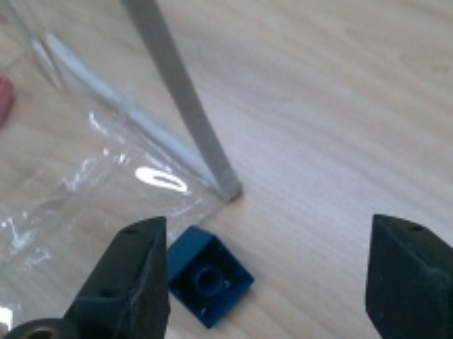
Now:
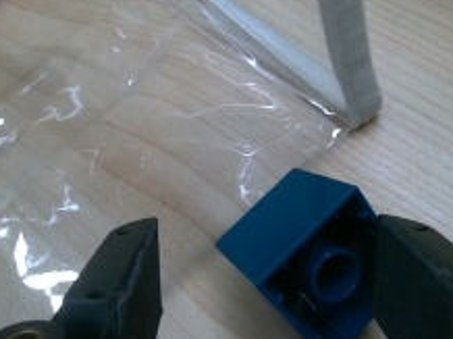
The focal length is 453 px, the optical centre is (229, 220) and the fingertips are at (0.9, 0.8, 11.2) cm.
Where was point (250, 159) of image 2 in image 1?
[171, 218]
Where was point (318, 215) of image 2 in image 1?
[195, 249]
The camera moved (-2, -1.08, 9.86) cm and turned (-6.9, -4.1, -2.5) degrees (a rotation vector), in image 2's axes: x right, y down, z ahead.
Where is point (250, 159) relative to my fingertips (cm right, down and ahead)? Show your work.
Match in image 1: (171, 218)
Lens distortion: small
Corrected for the turn = (171, 218) rotated by (6.9, 4.1, 2.5) degrees = (205, 162)
Shift in x = 205 - 250 = -45 px
Pixels from centre = 205 - 229 = -24 px
Depth = (focal length * move right - pixels from centre * move ahead) / shift = (453 * (-2) - (-24) * 9.86) / (-45) = (-906 - (-236.64)) / (-45) = -669.36 / (-45) = 14.9 cm
Right of the camera = (x - centre x) * depth / focal length = (250 - 229) * 14.9 / 453 = 0.7 cm
Down from the camera = (y - centre y) * depth / focal length = (159 - 220) * 14.9 / 453 = -2.0 cm
Offset = (right, down, depth) - fingertips = (0.7, -2.0, 14.9) - (0.9, 0.8, 11.2) = (-0.2, -2.8, 3.7) cm
Between the fingers? no
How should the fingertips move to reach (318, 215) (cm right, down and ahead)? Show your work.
Match in image 1: (195, 249)
Lens distortion: small
Corrected for the turn = (195, 249) rotated by (6.9, 4.1, 2.5) degrees = (227, 194)
Shift in x = 227 - 318 = -91 px
Pixels from centre = 227 - 229 = -2 px
Depth = (focal length * move right - pixels from centre * move ahead) / shift = (453 * (-2) - (-2) * 9.86) / (-91) = (-906 - (-19.72)) / (-91) = -886.28 / (-91) = 9.7 cm
Right of the camera = (x - centre x) * depth / focal length = (318 - 229) * 9.7 / 453 = 1.9 cm
Down from the camera = (y - centre y) * depth / focal length = (215 - 220) * 9.7 / 453 = -0.1 cm
Offset = (right, down, depth) - fingertips = (1.9, -0.1, 9.7) - (0.9, 0.8, 11.2) = (1.0, -0.9, -1.5) cm
Between the fingers? maybe
